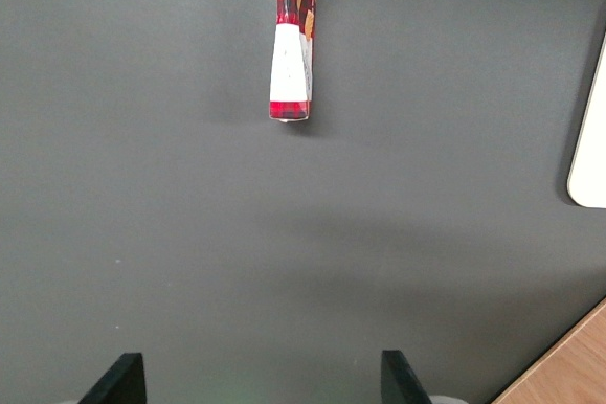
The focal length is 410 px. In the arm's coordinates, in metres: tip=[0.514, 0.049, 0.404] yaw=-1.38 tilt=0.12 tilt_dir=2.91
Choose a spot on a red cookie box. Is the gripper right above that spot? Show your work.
Red cookie box: pixel (292, 58)
Spot straight below the gripper: (293, 182)
Gap right in the picture ≈ 0.004 m
Gap up in the picture ≈ 0.145 m
Picture right, in the arm's axes = (cos(yaw), sin(yaw)) = (cos(-1.38), sin(-1.38)) = (0.190, -0.982)
Picture up, in the arm's axes = (-sin(yaw), cos(yaw)) = (0.982, 0.190)
Move = gap right * picture right + gap up * picture up = 0.004 * (0.190, -0.982) + 0.145 * (0.982, 0.190) = (0.143, 0.024) m
Goal = tip + move = (0.514, 0.049) + (0.143, 0.024) = (0.657, 0.073) m
Distance to move = sqrt(0.143^2 + 0.024^2) = 0.145 m
Lined up (within 0.02 m)? 0.145 >= 0.02, so no
